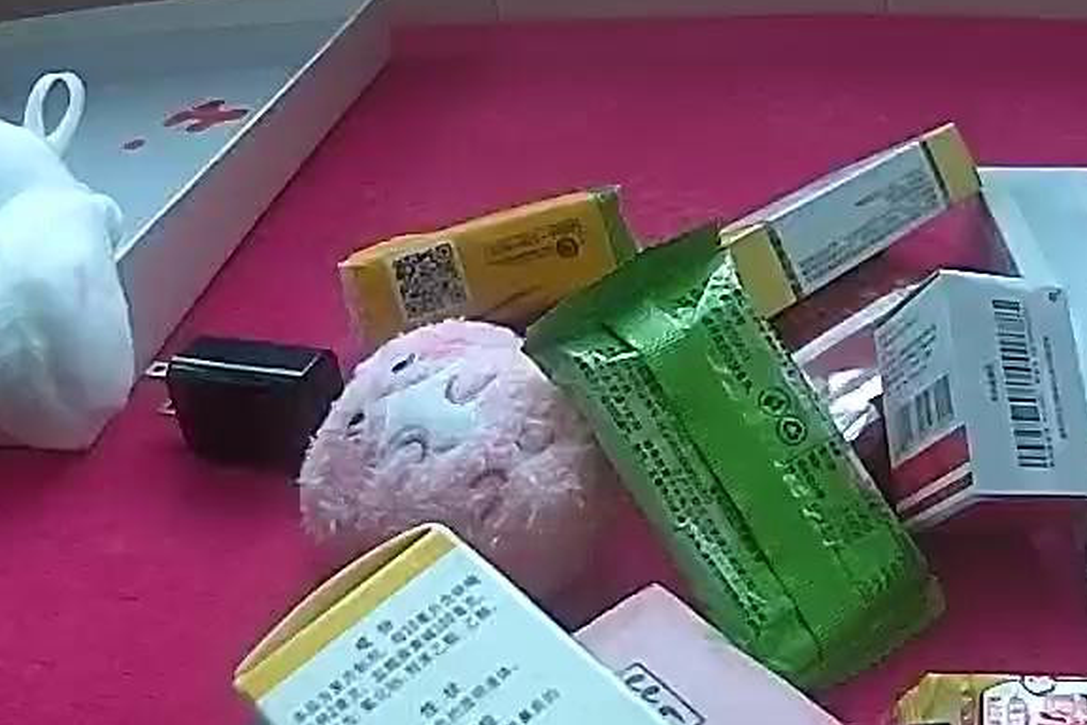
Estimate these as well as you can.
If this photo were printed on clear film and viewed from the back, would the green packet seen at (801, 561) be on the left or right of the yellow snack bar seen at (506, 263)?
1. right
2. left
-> 2
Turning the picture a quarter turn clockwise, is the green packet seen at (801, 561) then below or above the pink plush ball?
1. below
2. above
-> 1
